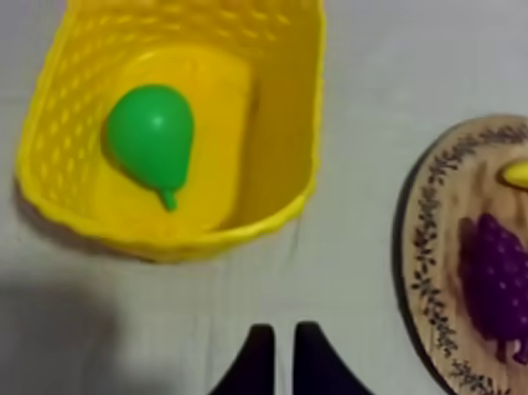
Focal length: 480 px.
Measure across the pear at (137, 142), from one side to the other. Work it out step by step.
Actual size ~ 6.7 cm
Edges: (106, 138), (190, 151)
Size in pixels = sqrt((190 - 106)**2 + (151 - 138)**2) = 85 px
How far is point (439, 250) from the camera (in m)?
0.418
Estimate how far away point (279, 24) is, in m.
0.373
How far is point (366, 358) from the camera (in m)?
0.393
